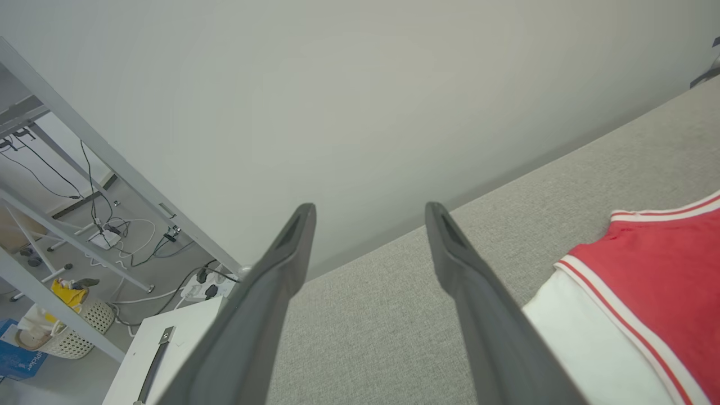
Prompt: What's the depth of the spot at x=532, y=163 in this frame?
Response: roughly 60.5 centimetres

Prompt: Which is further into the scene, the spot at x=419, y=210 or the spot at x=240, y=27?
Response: the spot at x=419, y=210

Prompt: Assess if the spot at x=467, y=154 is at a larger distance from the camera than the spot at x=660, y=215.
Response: yes

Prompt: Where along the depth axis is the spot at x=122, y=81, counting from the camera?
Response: roughly 35.1 centimetres

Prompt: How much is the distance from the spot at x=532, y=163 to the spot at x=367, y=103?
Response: roughly 41.5 centimetres

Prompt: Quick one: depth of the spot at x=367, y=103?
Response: roughly 44.3 centimetres

